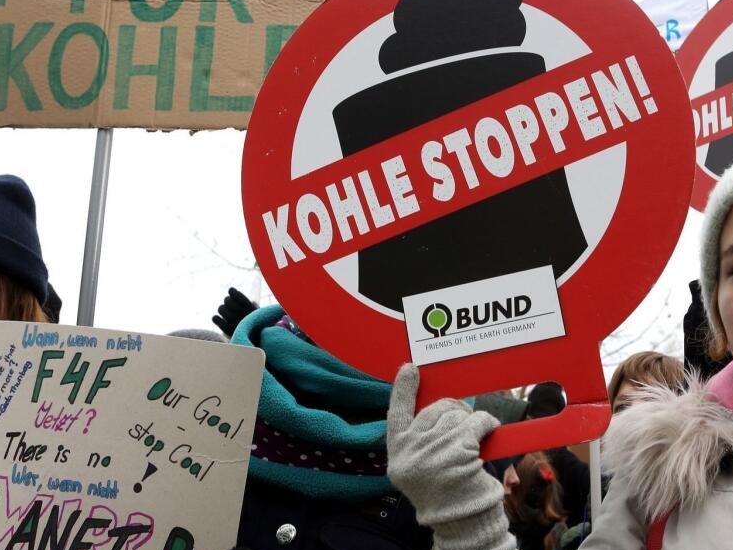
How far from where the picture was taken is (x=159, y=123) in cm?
298

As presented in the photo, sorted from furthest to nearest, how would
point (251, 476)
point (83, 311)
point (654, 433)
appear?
1. point (83, 311)
2. point (251, 476)
3. point (654, 433)

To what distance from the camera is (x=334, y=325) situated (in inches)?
66.2

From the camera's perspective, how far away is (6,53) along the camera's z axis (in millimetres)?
3145

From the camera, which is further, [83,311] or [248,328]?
[83,311]

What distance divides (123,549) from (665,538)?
92 centimetres

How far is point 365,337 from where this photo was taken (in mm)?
1666

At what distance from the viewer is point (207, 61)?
2.98 metres

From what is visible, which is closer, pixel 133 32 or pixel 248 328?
pixel 248 328

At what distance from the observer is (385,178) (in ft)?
5.63

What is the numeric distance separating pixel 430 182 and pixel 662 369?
1946 mm

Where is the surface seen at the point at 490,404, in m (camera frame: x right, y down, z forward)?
(0.59, 0.62, 4.74)

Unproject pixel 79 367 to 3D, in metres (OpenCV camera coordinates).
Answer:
(-0.53, 0.17, 1.88)

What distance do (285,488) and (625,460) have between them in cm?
69

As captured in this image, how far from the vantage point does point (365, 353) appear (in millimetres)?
1663

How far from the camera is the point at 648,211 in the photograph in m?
1.56

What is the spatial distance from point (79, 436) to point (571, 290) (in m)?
0.93

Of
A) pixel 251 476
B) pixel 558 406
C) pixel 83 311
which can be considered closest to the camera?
pixel 251 476

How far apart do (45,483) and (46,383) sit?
0.61 feet

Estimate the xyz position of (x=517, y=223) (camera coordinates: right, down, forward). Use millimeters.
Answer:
(250, -85, 1631)

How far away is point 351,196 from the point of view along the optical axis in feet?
5.66

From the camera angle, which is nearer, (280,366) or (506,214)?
(506,214)

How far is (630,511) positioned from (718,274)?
441 mm
